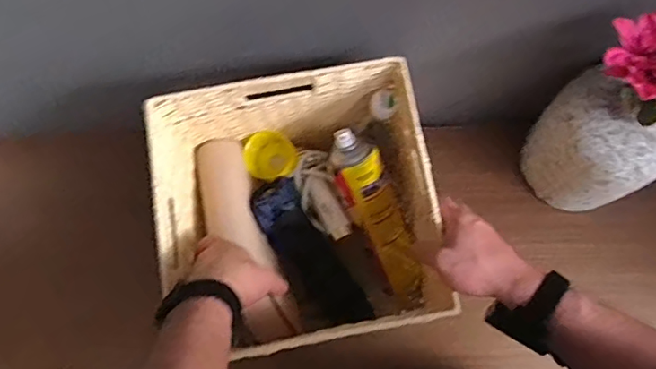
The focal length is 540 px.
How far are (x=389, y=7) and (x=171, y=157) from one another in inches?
16.73

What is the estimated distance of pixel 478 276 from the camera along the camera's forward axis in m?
0.504

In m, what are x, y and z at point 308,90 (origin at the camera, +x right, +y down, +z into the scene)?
(-0.021, -0.111, 0.642)

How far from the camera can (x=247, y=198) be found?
69.6cm

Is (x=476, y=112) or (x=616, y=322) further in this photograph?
(x=476, y=112)

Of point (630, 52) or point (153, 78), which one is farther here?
point (153, 78)

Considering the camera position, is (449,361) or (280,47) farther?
(280,47)

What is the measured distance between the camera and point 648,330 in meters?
0.458

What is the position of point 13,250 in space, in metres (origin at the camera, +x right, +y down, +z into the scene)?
(-0.471, 0.099, 0.857)

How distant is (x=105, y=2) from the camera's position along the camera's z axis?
948 mm

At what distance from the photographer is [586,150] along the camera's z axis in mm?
638

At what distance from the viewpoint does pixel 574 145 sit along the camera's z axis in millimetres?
649

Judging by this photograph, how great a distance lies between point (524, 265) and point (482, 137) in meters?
0.366

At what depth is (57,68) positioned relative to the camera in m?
0.961

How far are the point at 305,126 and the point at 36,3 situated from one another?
1.700 ft

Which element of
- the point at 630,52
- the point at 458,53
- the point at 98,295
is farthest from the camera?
the point at 98,295

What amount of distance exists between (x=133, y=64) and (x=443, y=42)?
21.48 inches

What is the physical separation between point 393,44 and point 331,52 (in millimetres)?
116

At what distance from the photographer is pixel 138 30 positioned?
0.967 m

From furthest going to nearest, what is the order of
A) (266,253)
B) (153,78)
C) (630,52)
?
(153,78), (266,253), (630,52)

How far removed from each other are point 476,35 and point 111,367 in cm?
76.2

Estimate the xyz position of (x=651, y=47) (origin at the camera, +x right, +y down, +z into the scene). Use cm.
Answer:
(32.9, -13.9, 52.1)

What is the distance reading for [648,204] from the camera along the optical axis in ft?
2.520
